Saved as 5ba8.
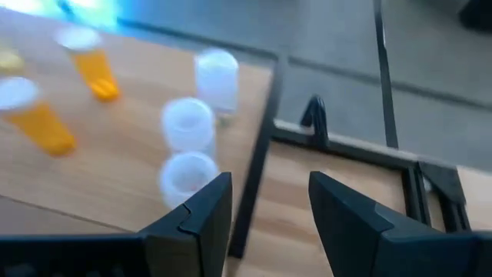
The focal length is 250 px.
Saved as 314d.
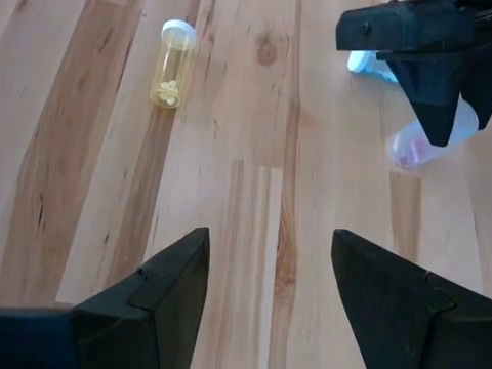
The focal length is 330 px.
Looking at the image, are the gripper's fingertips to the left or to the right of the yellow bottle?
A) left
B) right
B
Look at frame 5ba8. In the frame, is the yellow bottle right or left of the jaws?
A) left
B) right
A
